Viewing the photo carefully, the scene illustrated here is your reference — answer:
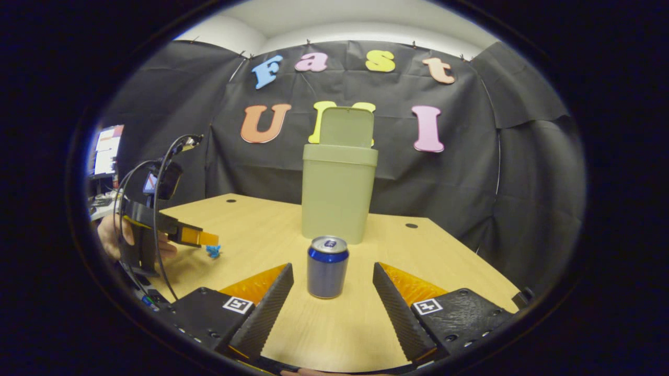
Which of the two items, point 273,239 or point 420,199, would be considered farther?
point 420,199

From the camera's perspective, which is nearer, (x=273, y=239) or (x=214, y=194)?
(x=273, y=239)

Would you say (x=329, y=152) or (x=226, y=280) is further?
(x=329, y=152)

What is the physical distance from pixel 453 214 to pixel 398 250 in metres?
0.539

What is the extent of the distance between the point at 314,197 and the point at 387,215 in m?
0.467

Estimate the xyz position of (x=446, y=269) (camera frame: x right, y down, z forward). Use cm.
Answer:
(27.8, 21.5, 30.8)

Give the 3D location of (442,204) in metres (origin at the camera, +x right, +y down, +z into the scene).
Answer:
(0.557, 0.063, 0.738)

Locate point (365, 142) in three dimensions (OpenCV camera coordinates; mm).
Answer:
(106, -210, 566)

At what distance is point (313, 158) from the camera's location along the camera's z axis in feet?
1.369

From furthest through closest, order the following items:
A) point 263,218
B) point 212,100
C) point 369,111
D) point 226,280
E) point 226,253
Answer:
point 212,100, point 263,218, point 369,111, point 226,253, point 226,280

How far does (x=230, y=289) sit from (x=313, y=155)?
15.13 inches

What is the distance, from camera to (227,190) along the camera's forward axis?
0.899 meters

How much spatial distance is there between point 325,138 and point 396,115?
0.471 metres

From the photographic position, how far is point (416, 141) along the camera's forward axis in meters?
0.731

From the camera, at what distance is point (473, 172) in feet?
2.160

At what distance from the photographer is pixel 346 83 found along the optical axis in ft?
2.592

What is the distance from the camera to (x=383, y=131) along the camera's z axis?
2.565 feet

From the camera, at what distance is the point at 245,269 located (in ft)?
0.898

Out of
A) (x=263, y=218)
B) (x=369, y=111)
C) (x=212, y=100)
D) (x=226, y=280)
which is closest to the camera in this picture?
(x=226, y=280)

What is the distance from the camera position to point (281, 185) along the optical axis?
0.870 m

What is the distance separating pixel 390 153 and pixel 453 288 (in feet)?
2.352

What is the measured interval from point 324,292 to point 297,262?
133 mm

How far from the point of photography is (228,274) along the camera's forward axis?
0.786 ft
